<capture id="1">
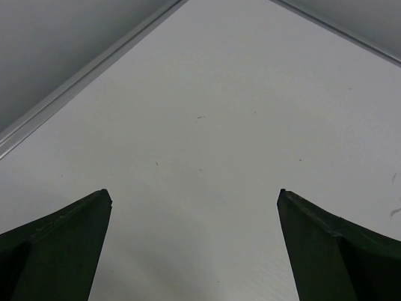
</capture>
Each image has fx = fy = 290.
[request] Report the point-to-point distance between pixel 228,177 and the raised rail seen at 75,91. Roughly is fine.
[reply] roughly 8 inches
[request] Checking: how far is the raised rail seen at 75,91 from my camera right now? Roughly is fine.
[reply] roughly 14 inches
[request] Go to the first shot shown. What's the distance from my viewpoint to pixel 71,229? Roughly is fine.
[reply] roughly 4 inches
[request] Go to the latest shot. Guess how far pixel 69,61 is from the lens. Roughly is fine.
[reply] roughly 16 inches
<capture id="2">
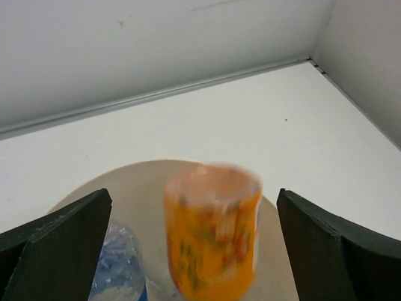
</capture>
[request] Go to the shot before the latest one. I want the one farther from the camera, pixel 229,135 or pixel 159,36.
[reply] pixel 159,36
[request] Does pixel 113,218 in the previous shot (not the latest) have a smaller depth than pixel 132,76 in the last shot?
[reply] yep
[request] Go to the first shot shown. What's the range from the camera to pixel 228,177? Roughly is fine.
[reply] roughly 12 inches
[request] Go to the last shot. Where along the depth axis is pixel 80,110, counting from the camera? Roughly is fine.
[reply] roughly 23 inches
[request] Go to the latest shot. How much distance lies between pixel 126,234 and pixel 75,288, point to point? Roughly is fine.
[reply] roughly 5 inches
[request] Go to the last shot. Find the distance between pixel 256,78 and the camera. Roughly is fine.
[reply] roughly 27 inches
